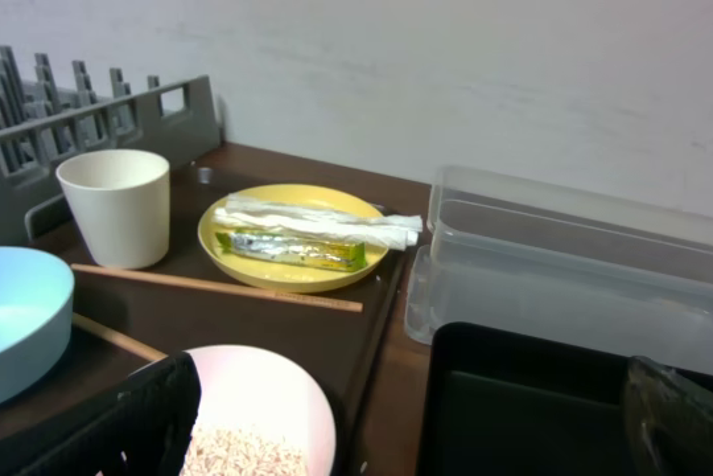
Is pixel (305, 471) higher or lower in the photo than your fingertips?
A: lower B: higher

A

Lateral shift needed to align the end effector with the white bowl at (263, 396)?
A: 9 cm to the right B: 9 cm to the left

B

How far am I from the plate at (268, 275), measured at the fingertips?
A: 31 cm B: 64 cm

A

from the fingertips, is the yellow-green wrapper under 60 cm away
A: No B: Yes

B

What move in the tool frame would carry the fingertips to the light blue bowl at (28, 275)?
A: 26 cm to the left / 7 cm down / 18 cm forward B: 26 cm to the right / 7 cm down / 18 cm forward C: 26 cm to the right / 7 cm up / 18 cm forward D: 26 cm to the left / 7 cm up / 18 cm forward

A

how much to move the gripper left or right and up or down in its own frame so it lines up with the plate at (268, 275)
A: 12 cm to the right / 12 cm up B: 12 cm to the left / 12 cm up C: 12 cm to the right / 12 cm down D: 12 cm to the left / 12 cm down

D

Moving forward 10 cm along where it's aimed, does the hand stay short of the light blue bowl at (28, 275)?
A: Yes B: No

A

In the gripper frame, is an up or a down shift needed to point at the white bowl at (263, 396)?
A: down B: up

A

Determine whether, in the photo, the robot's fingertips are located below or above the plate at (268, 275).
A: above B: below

B

